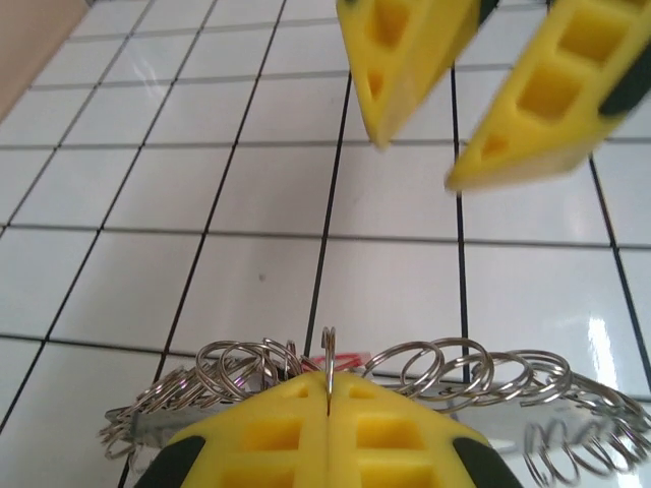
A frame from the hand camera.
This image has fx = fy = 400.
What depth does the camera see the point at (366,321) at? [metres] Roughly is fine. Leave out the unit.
0.27
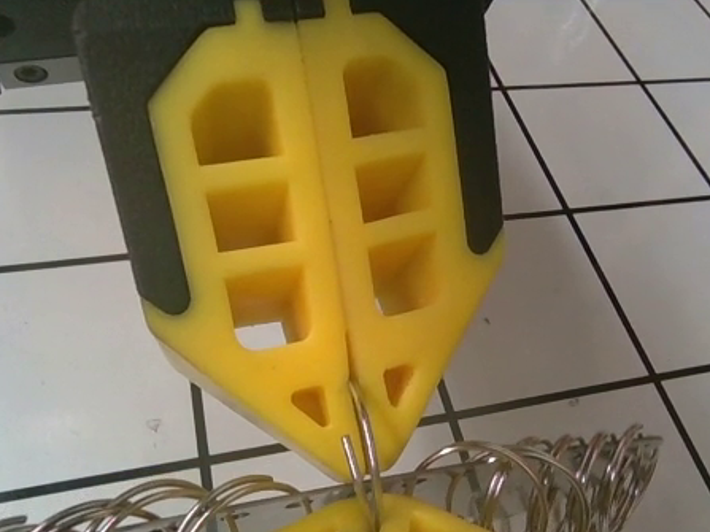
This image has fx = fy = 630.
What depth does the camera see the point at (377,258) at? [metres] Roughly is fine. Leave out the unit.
0.09
